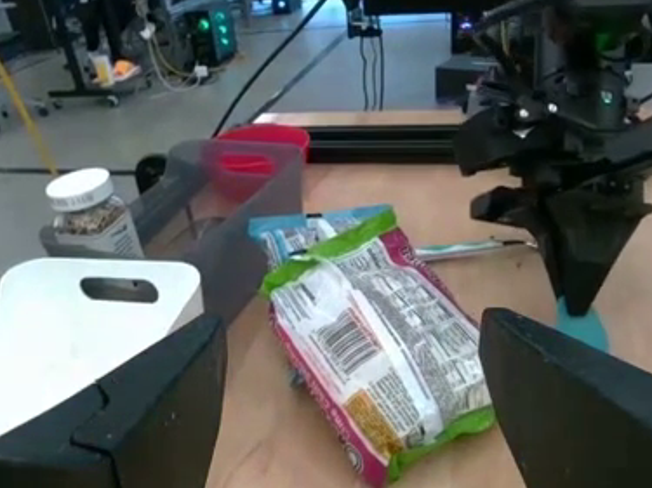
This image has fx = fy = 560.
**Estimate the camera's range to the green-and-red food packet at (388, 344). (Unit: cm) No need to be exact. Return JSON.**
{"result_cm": 30}

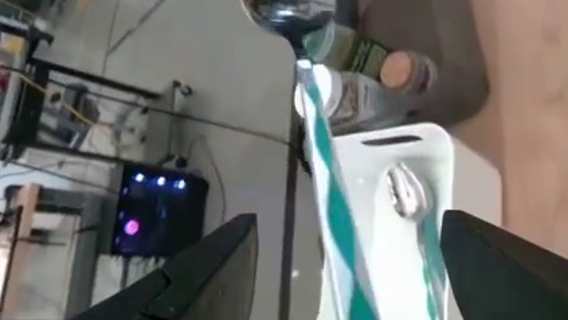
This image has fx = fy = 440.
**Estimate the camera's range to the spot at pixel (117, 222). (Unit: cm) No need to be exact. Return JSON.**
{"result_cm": 227}

